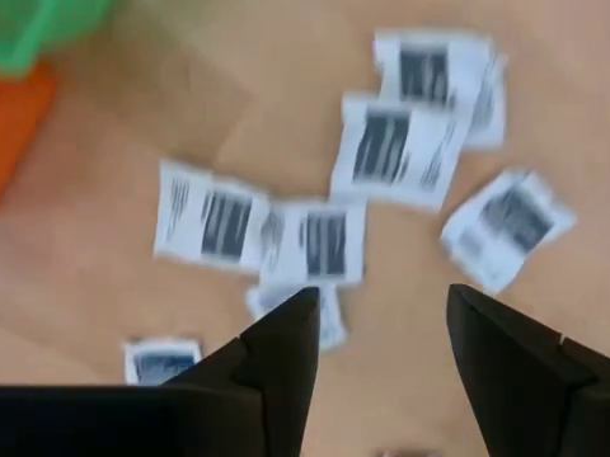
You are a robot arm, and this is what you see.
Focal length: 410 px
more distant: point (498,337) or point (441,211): point (441,211)
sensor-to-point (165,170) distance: 20.0 centimetres
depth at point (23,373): 25.7 centimetres
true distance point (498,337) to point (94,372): 24.8 centimetres
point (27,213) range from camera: 21.6 centimetres
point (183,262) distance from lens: 21.9 centimetres
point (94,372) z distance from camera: 25.3 centimetres
